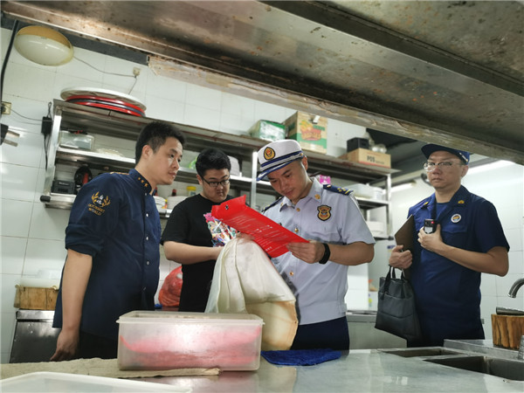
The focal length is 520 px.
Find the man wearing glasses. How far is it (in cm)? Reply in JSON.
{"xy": [451, 251], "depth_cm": 219.2}
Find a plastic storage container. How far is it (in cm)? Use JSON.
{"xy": [189, 341], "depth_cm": 141.1}
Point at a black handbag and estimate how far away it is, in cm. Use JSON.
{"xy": [397, 307], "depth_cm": 222.0}
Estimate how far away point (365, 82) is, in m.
1.55
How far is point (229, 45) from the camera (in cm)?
139.7
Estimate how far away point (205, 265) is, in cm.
249.3
